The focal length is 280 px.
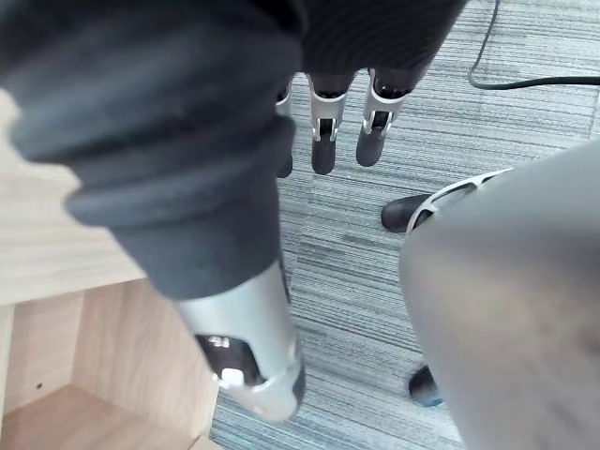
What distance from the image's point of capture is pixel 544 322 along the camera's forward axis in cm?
11.2

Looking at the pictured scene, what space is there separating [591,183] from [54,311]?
0.835m

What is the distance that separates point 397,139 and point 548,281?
531 mm

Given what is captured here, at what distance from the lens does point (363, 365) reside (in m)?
0.601

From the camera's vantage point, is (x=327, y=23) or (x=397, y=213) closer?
(x=327, y=23)

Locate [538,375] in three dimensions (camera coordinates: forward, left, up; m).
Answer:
(0.109, -0.097, -0.055)

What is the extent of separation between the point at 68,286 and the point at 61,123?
274 millimetres

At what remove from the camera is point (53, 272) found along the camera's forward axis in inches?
9.34

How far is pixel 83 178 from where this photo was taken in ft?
0.155

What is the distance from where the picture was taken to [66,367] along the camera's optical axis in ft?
2.189

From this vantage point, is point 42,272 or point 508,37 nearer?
point 42,272

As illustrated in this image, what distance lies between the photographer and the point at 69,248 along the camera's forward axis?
0.247 meters

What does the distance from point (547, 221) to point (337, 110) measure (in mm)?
113

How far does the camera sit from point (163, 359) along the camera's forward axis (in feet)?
2.063

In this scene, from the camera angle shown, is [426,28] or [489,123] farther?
[489,123]

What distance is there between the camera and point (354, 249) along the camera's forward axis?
1.990ft

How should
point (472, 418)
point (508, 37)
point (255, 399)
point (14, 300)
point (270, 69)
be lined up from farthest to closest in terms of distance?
point (508, 37) > point (14, 300) > point (472, 418) > point (255, 399) > point (270, 69)

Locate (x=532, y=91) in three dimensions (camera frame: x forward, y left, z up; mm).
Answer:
(524, -450, 269)

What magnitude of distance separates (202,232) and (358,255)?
1.894ft

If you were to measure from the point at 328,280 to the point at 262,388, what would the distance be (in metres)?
0.563

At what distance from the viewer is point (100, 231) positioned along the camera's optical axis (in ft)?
0.886

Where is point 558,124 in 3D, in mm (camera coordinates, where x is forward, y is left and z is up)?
(514, -492, 204)

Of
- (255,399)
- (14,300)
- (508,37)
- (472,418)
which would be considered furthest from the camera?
(508,37)
